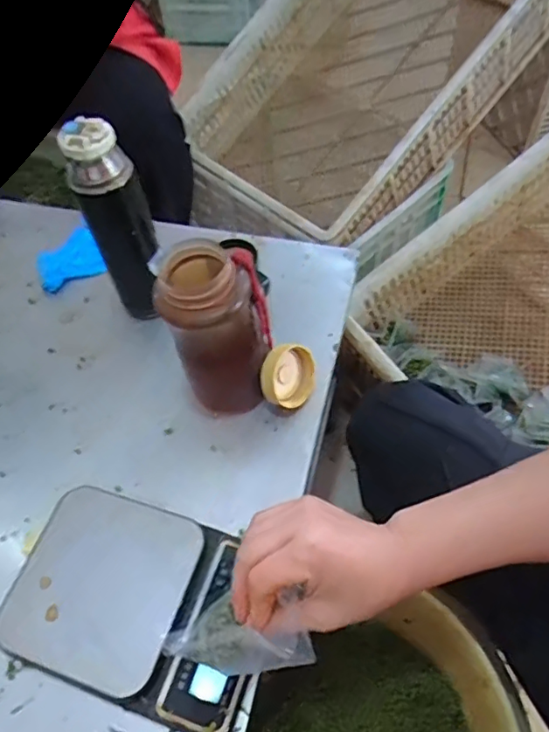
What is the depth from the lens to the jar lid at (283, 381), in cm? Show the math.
Edge pixels: (288, 343), (288, 411)
True size across the view ≈ 7.1 cm
Size in the image = 411 − 343 = 68 px
Focal length ≈ 570 px
Depth = focal length × true size / size in the image = 570 × 7.1 / 68 = 59.5 cm
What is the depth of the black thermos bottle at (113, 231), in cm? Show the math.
Edge pixels: (66, 122), (156, 316)
True size across the view ≈ 23.0 cm
Size in the image = √((156 − 66)² + (316 − 122)²) = 214 px
Depth = focal length × true size / size in the image = 570 × 23.0 / 214 = 61.3 cm
